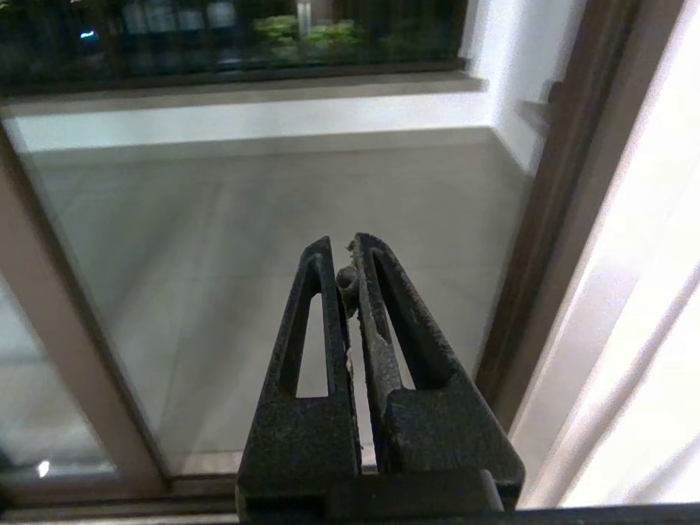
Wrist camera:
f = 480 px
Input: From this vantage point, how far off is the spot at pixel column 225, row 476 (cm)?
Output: 102 cm
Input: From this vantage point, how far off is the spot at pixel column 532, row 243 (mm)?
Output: 488 mm
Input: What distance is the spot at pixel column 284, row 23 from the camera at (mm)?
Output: 2222 mm
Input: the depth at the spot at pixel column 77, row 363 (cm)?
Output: 67 cm
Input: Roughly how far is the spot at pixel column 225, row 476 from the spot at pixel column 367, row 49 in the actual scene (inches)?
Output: 81 in
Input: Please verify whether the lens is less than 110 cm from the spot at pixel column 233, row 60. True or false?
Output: False
